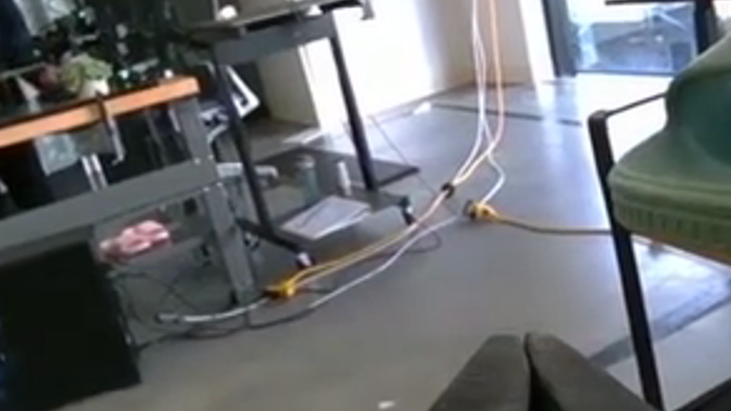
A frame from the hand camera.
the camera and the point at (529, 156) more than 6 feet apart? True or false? true
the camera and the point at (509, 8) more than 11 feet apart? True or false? true
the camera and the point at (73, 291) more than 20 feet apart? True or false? false
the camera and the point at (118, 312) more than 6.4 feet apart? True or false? true
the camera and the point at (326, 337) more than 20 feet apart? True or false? false
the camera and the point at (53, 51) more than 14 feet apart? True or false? false
